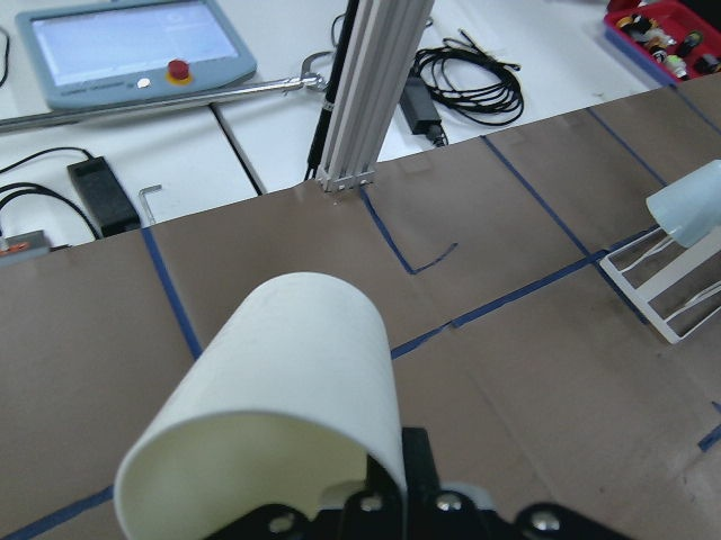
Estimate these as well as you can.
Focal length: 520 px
In camera coordinates, the spot at 116,387 has a depth of 44.7 cm.
Of the spot at 589,314 and the spot at 391,78, the one sitting further away is the spot at 589,314.
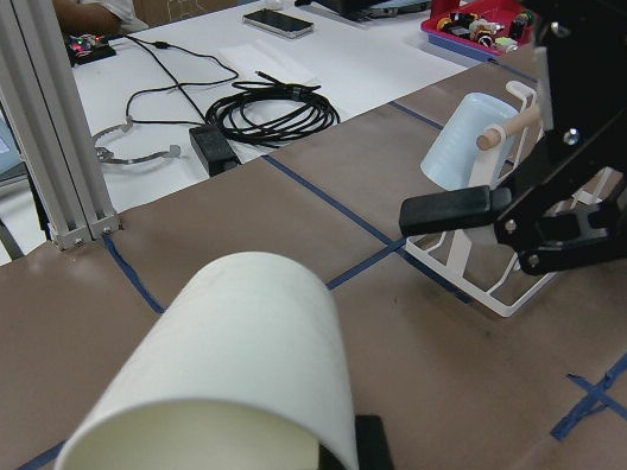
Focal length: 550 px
In camera coordinates, the spot at 445,37 has a depth of 117.8 cm.
Of the spot at 181,298 and the spot at 183,267, the one sitting further away is the spot at 183,267.
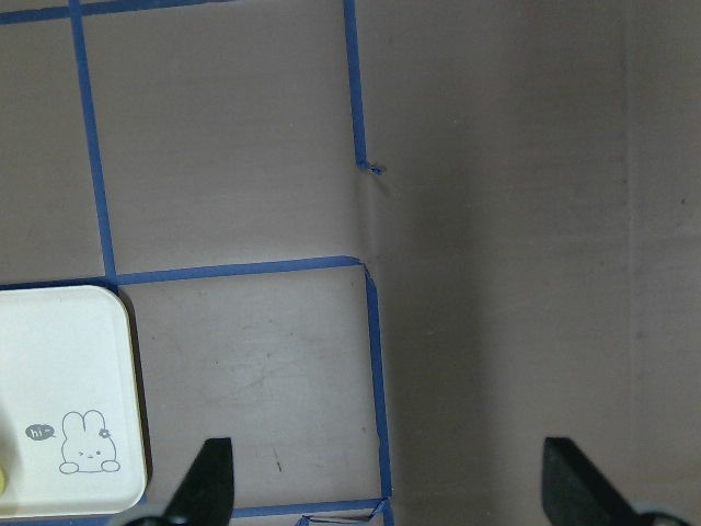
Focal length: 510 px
In camera coordinates, the spot at 667,447 has a depth of 48.7 cm.
